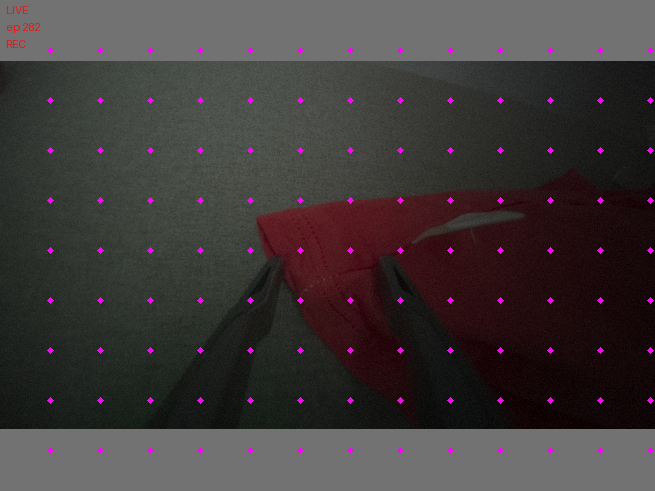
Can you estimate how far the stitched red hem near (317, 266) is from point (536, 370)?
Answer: 9.4 centimetres.
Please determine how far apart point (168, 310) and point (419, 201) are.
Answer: 12.1 centimetres.
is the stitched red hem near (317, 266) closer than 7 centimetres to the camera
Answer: No.
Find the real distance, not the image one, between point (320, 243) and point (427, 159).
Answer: 10.5 centimetres.
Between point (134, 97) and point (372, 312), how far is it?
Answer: 17.5 centimetres.
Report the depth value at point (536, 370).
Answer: 9.2 centimetres.
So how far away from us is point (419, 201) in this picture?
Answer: 13.1 centimetres.
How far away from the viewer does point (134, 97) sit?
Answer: 14.0 centimetres.
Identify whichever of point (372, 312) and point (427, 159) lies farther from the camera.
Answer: Point (427, 159).
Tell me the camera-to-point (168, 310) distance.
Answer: 8.5 centimetres.
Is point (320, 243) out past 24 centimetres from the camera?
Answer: No.
